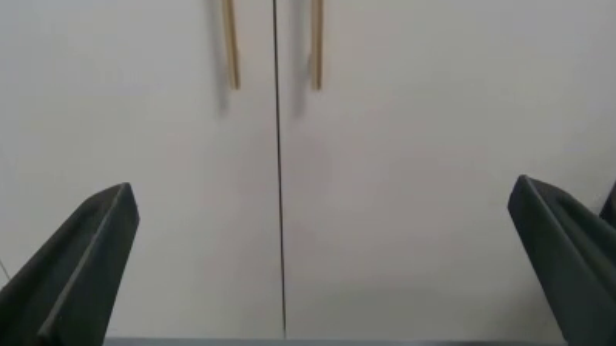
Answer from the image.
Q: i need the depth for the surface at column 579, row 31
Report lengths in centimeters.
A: 46.5 centimeters
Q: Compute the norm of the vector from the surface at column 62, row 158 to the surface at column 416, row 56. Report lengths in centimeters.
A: 37.8 centimeters
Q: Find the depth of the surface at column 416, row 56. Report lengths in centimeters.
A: 47.3 centimeters
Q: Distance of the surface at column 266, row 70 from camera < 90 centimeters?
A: Yes
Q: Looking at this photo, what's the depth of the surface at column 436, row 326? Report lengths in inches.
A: 27.8 inches
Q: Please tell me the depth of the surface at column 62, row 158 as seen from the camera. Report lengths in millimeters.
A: 524 millimeters
